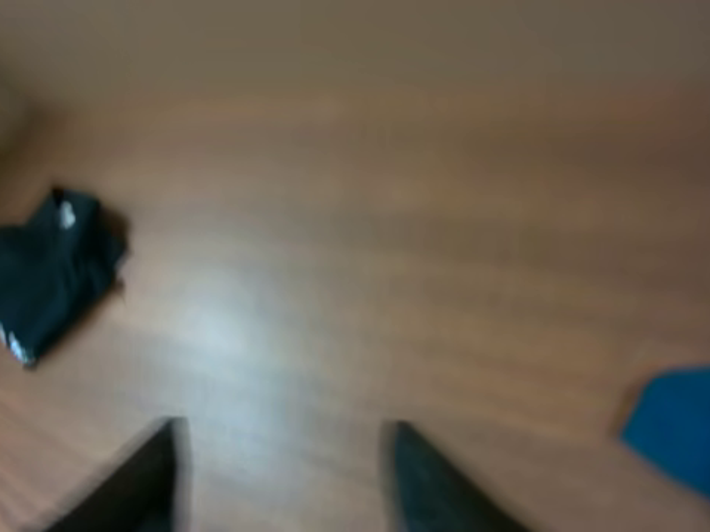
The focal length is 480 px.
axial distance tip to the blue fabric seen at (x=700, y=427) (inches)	7.5
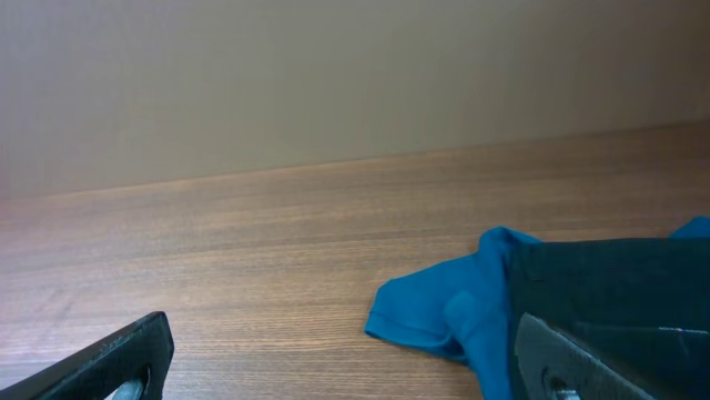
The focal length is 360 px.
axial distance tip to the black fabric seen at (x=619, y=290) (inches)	6.0
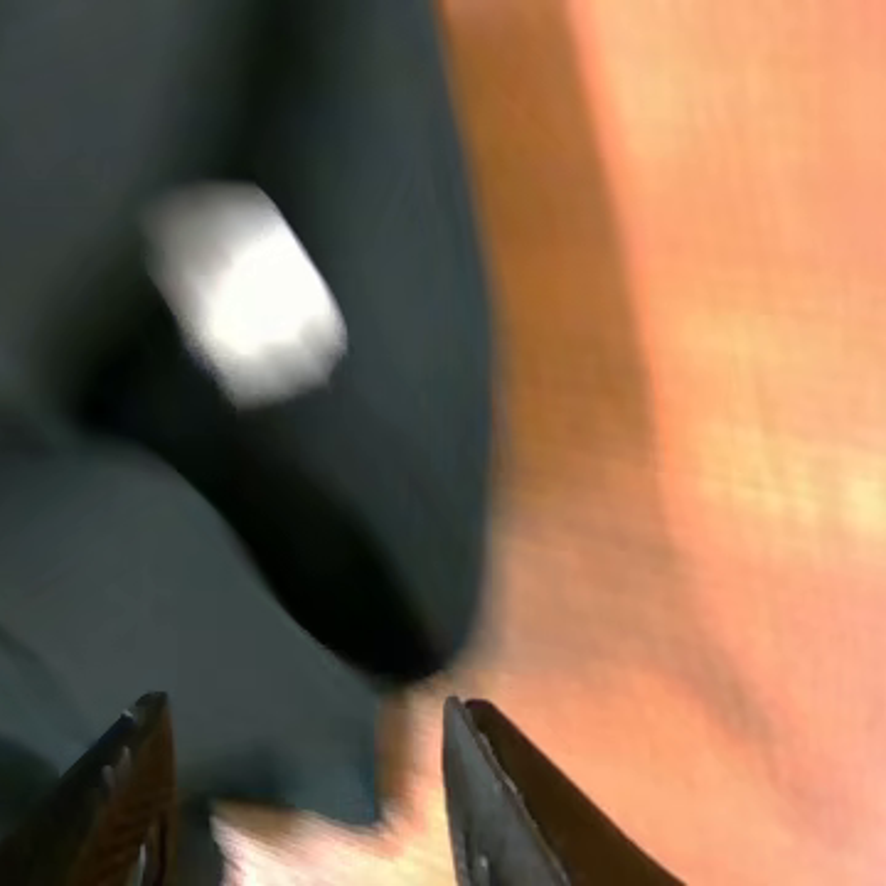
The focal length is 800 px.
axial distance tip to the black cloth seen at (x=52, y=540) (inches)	4.5
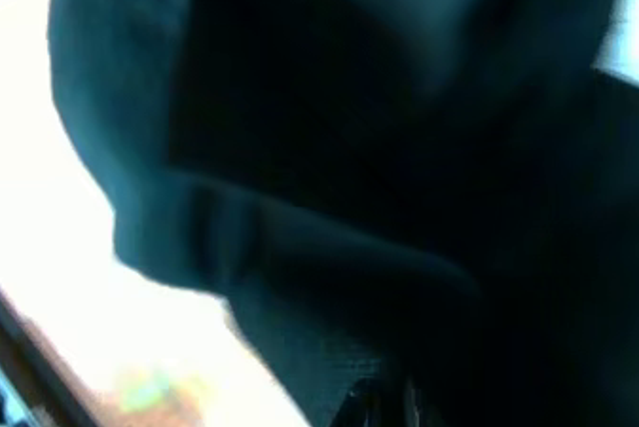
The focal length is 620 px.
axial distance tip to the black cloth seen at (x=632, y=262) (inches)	1.6
